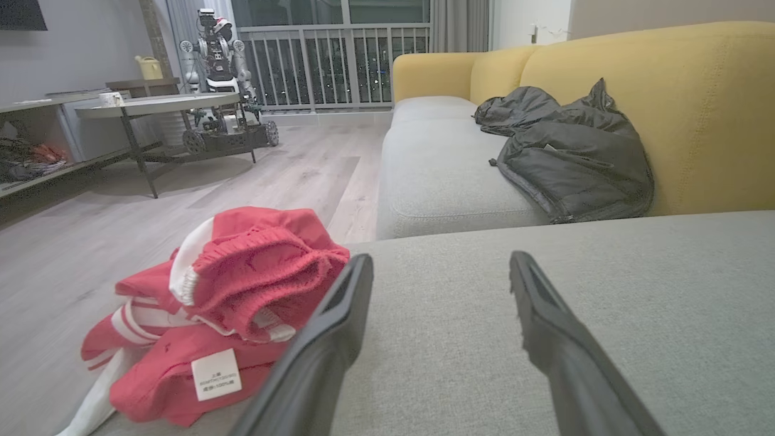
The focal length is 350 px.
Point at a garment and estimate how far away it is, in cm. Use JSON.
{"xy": [572, 160], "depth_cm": 68.8}
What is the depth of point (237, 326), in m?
0.233
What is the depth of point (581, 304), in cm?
33.3
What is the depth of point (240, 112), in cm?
251.3
